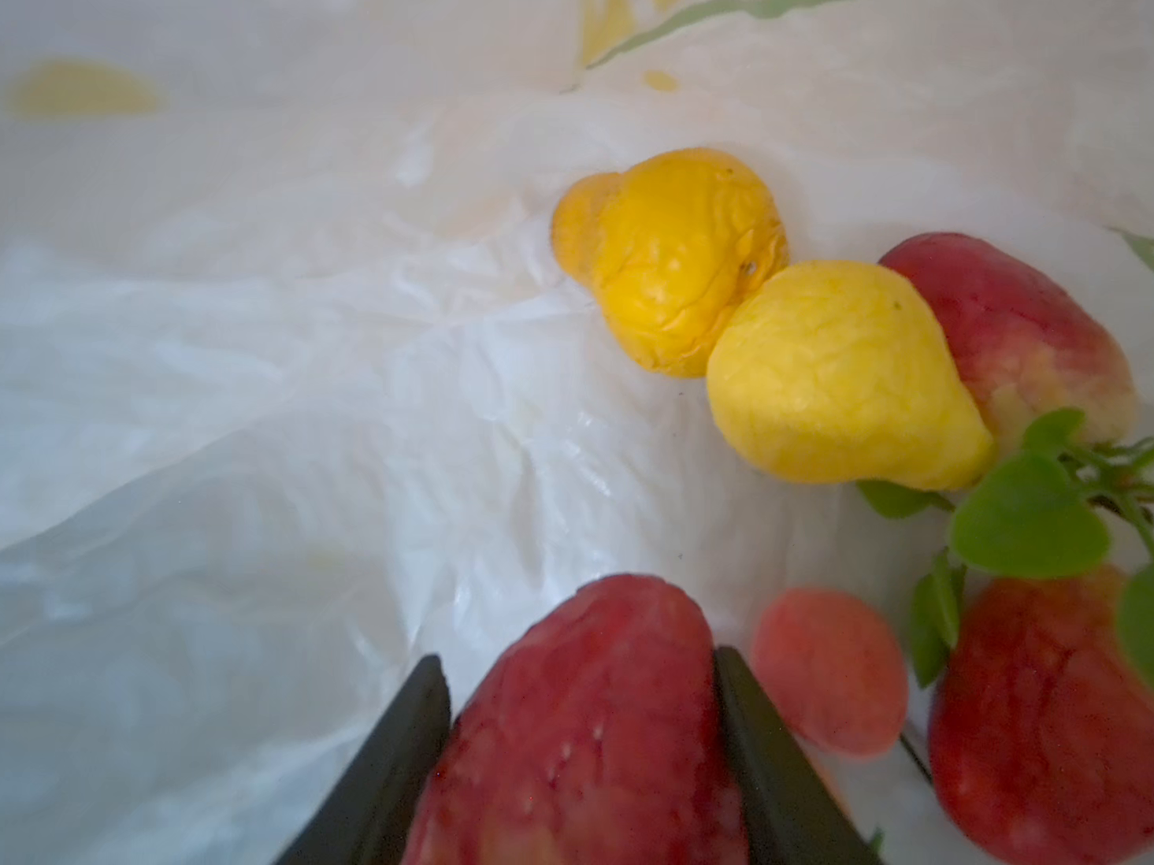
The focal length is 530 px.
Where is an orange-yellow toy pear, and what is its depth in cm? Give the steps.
Pixel: (671, 255)
Opposite edges: (601, 308), (765, 184)
Apparent size = sqrt((765 - 601)^2 + (308 - 184)^2) = 206 px
Actual size ≈ 5.8 cm
Depth = focal length * actual size / apparent size = 530 * 5.8 / 206 = 14.9 cm
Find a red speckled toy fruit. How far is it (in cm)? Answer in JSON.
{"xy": [580, 762], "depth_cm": 6.8}
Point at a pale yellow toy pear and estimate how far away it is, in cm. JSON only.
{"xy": [835, 378], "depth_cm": 11.5}
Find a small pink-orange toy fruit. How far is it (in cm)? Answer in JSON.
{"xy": [830, 672], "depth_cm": 13.4}
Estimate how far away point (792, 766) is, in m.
0.068
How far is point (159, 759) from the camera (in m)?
0.178
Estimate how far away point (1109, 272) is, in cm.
17.9
